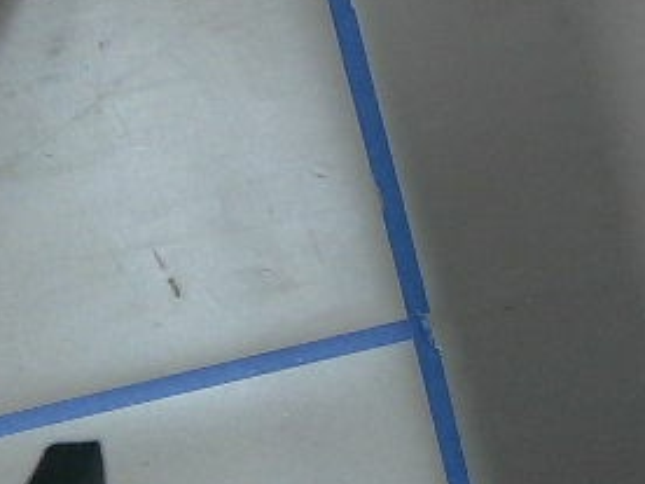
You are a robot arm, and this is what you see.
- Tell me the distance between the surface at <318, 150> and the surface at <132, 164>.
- 7.8cm
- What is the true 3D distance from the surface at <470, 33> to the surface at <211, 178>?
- 12.3cm
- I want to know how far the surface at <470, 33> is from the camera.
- 43.2cm
